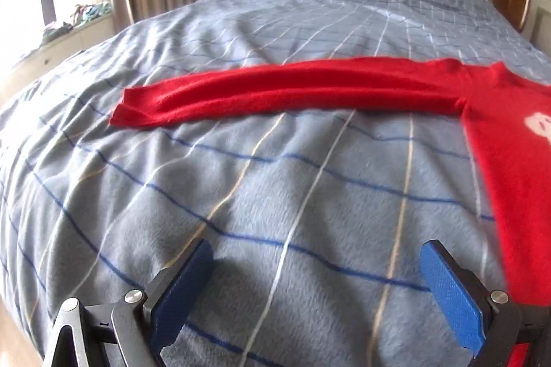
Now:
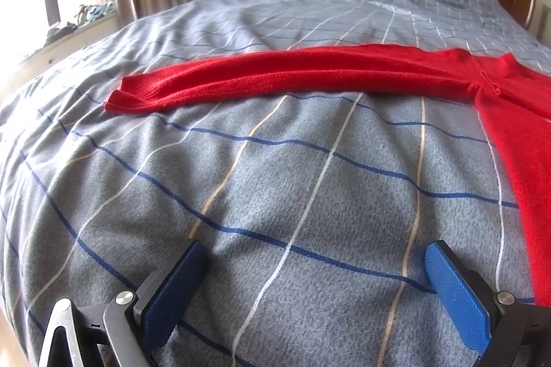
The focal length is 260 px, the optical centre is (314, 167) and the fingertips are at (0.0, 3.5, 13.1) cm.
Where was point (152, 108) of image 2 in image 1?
[156, 123]
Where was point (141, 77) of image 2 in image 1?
[143, 89]
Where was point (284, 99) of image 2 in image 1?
[282, 117]
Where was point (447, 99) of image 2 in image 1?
[435, 114]
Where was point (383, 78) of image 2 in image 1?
[375, 95]
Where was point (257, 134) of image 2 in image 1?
[258, 152]
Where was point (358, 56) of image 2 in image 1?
[352, 71]
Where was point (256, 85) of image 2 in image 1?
[256, 103]
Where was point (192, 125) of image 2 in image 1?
[196, 141]
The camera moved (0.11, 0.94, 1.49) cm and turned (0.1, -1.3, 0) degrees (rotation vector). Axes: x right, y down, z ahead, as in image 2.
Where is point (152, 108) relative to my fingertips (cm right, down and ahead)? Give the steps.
In image 1: (156, 123)
Lens distortion: too large to triangulate
Estimated depth ≈ 16.9 cm
Right of the camera ≈ -12.5 cm
Down from the camera ≈ -4.6 cm
Offset = (right, down, depth) − fingertips = (-12.5, -4.6, 16.9) − (0.0, 3.5, 13.1) = (-12.5, -8.1, 3.8) cm
Would closing now pinch that exact spot? no
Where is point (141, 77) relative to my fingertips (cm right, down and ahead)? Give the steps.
In image 1: (143, 89)
Lens distortion: too large to triangulate
Estimated depth ≈ 19.8 cm
Right of the camera ≈ -16.7 cm
Down from the camera ≈ -8.7 cm
Offset = (right, down, depth) − fingertips = (-16.7, -8.7, 19.8) − (0.0, 3.5, 13.1) = (-16.7, -12.2, 6.7) cm
Would closing now pinch that exact spot? no
